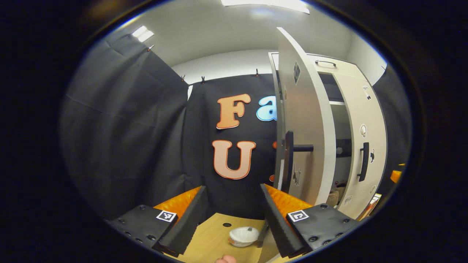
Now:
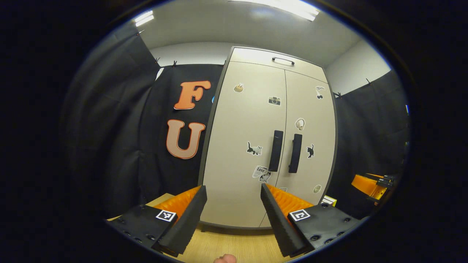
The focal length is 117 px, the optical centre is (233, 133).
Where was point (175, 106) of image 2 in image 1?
[218, 126]
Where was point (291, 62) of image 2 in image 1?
[333, 63]
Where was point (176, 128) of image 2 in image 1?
[222, 149]
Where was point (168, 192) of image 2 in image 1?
[219, 212]
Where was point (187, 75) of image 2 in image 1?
[220, 90]
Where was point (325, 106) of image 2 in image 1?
[375, 106]
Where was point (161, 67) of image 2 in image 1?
[189, 85]
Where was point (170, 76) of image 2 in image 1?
[203, 93]
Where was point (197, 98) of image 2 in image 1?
[240, 114]
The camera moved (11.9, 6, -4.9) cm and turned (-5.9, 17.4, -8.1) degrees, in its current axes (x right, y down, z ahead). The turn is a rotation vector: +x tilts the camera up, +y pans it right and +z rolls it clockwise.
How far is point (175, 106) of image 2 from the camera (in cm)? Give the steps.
Same point in image 1: (218, 126)
Lens distortion: too large to triangulate
Depth ≈ 89.1 cm
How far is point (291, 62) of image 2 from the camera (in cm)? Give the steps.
Same point in image 1: (333, 63)
Lens distortion: too large to triangulate
Depth ≈ 44.2 cm
